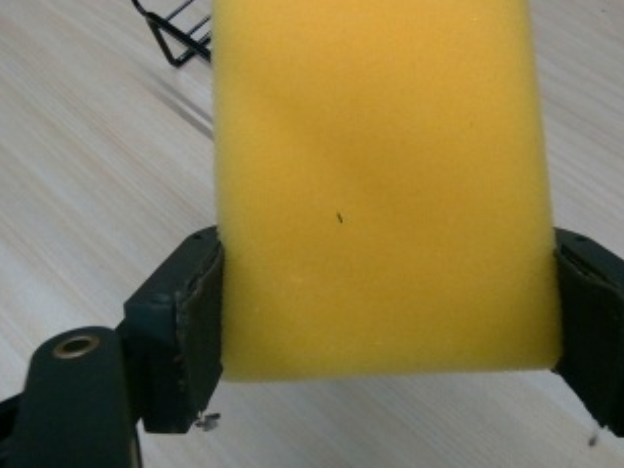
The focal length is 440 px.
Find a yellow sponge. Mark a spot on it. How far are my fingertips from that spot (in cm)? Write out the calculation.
Where the fingertips would meet: pixel (378, 250), depth ~ 11.2 cm
Yellow sponge: pixel (383, 203), depth ~ 8.7 cm
Forward = object depth - fingertip depth = 8.7 - 11.2 = -2.5 cm
Right of the fingertips ~ -0.1 cm
Down from the fingertips ~ -1.1 cm
Total distance = sqrt(forward**2 + right**2 + down**2) = sqrt((-2.5)**2 + (-0.1)**2 + (-1.1)**2) = 2.7 cm
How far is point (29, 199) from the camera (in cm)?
23.7
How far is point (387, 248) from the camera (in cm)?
8.6
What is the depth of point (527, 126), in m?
0.089
